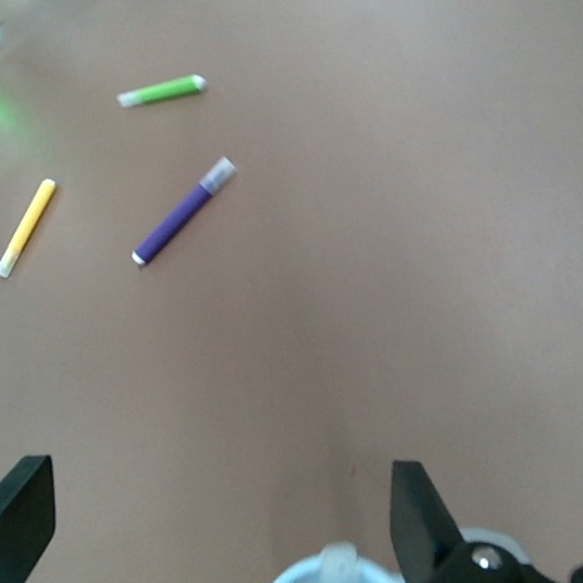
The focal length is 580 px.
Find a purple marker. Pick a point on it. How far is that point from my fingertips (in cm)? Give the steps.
Where the fingertips would meet: pixel (228, 472), depth ≈ 16.4 cm
Purple marker: pixel (211, 183), depth ≈ 54.9 cm
Ahead = object depth − fingertip depth = 54.9 − 16.4 = 38.5 cm
Right of the fingertips ≈ -4.1 cm
Down from the fingertips ≈ -13.6 cm
Distance = √(ahead² + right² + down²) = √(38.5² + (-4.1)² + (-13.6)²) = 41.0 cm
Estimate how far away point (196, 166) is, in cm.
58.8
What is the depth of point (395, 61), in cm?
50.9
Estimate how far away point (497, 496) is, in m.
0.31
